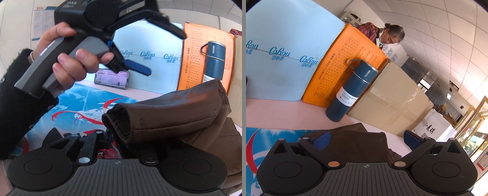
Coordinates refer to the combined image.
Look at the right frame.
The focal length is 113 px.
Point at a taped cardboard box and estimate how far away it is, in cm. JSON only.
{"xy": [391, 102], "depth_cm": 48.6}
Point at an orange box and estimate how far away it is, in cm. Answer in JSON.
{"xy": [342, 63], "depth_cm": 33.3}
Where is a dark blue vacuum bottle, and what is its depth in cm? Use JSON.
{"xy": [351, 91], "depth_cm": 33.8}
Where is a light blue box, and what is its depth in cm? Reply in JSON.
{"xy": [283, 60], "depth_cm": 20.0}
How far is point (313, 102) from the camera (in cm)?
36.2
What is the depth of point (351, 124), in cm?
44.3
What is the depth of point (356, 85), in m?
0.332
